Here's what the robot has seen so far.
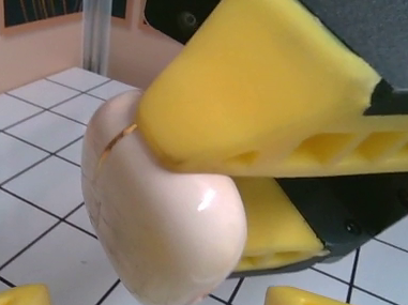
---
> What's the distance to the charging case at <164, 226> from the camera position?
78 millimetres
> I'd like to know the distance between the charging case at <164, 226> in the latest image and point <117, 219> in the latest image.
15 millimetres
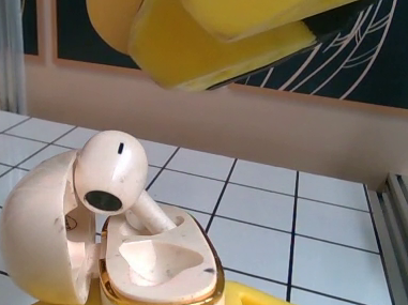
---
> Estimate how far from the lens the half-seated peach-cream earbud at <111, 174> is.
83 millimetres
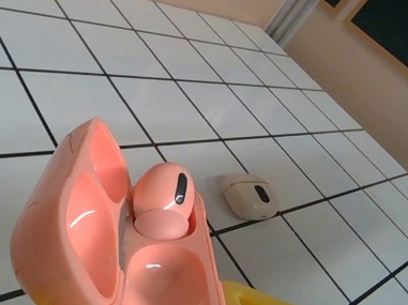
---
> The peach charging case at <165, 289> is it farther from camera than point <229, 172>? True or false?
False
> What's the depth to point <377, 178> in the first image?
142 millimetres
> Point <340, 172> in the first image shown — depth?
90 millimetres
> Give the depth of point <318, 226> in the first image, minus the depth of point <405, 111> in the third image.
-639 millimetres
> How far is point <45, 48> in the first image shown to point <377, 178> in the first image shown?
747 millimetres
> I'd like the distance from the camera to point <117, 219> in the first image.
88 millimetres
